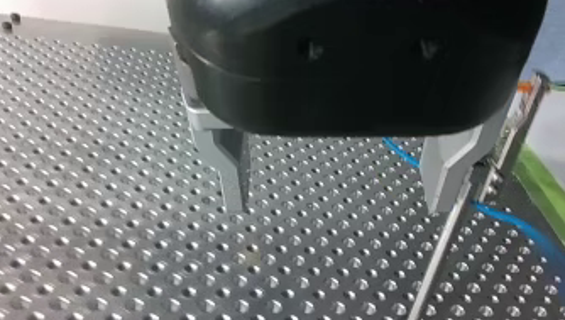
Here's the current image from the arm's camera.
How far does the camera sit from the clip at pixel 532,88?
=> approx. 21.6 cm
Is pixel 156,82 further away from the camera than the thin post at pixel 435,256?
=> yes
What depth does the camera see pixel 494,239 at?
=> approx. 39.5 cm
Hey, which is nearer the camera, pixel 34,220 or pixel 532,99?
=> pixel 532,99
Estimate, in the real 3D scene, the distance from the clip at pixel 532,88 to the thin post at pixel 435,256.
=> approx. 10.0 cm
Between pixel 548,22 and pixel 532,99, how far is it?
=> approx. 73.7 cm
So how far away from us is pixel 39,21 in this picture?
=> approx. 62.7 cm
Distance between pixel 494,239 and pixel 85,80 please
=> approx. 40.6 cm
